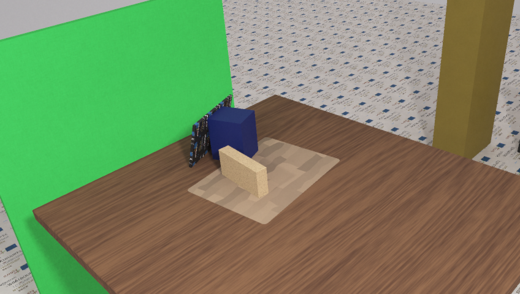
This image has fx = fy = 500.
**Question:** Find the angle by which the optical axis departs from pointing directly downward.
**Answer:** approx. 61 degrees

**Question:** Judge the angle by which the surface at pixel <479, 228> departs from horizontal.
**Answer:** approx. 0 degrees

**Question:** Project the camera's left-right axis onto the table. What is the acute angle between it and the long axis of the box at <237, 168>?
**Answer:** approx. 51 degrees

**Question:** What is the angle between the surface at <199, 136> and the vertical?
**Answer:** approx. 15 degrees

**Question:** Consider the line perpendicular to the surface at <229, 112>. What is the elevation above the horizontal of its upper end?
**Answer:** approx. 90 degrees

